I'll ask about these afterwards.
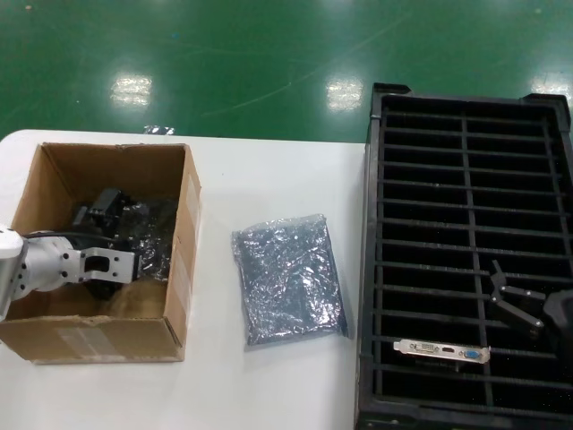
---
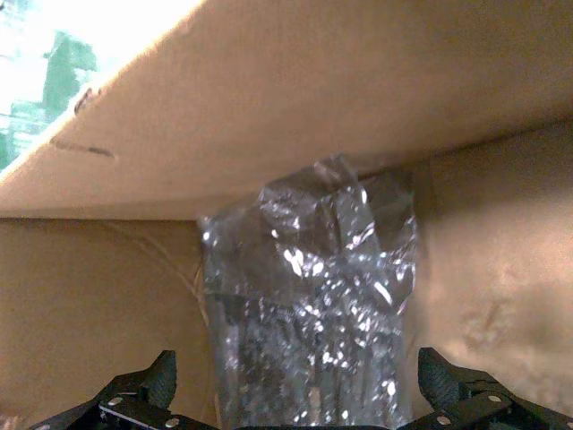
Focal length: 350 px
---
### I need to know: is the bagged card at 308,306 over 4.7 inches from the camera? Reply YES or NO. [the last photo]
YES

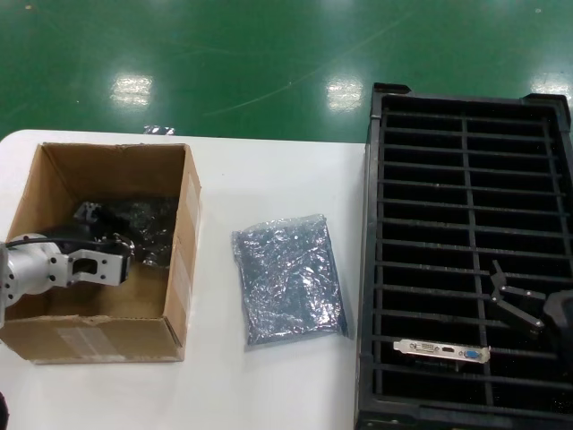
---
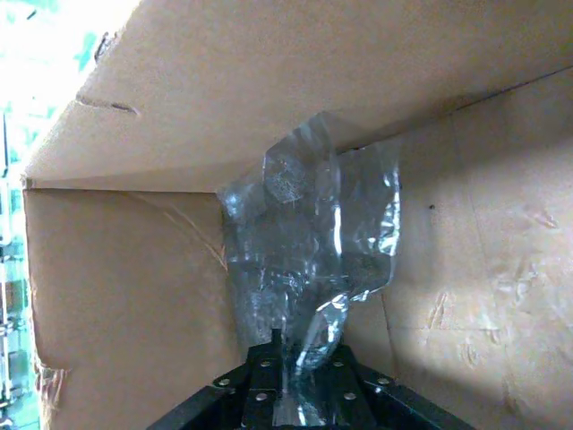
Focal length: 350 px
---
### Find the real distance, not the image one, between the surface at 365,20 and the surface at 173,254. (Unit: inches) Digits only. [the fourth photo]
8.0

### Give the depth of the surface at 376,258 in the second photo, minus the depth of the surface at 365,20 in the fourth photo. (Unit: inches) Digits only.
4.0

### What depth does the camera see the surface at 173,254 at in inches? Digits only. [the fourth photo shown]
10.0

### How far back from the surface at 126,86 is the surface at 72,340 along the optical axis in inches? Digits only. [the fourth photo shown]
3.1

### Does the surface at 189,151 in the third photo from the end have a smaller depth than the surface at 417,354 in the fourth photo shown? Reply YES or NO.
YES

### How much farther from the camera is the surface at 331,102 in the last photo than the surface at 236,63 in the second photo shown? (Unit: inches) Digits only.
2.7

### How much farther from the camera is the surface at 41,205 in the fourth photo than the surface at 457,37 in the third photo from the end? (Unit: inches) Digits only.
4.3

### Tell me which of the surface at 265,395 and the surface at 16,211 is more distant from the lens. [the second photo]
surface at 265,395

